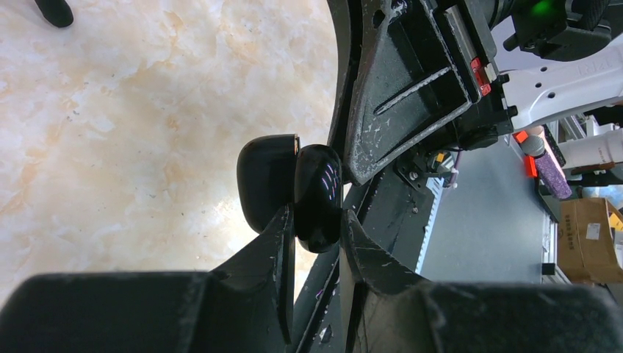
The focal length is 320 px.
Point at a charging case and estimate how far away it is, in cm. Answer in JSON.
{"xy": [317, 184], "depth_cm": 12.8}
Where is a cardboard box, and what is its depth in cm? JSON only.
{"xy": [588, 239], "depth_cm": 257.1}
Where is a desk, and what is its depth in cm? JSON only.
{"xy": [133, 125], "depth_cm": 27.9}
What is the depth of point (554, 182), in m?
0.830
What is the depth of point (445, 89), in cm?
17.1
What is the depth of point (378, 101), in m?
0.160
